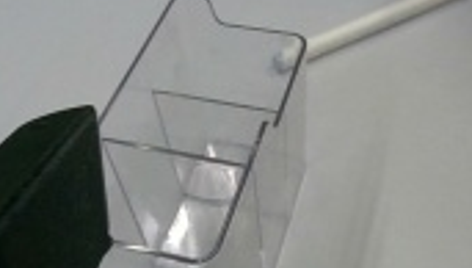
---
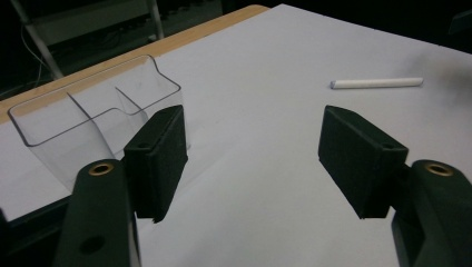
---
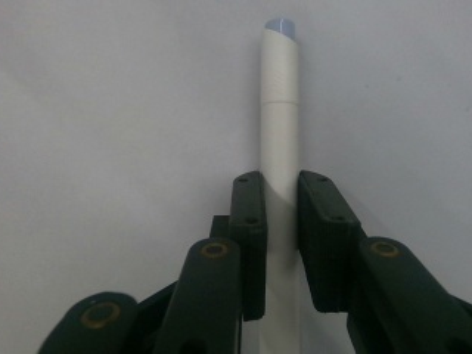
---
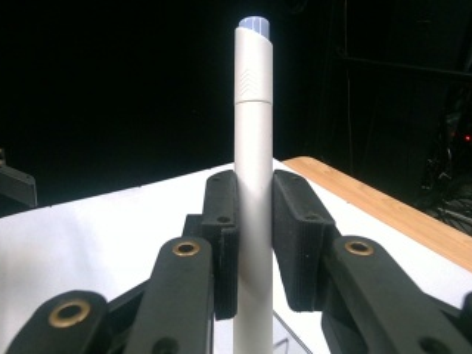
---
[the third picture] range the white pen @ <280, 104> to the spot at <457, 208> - 7.7 cm
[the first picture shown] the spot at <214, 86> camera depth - 30.2 cm
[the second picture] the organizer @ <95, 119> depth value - 18.9 cm
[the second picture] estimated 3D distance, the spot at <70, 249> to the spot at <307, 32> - 59.3 cm
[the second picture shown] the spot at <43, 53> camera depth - 143.2 cm
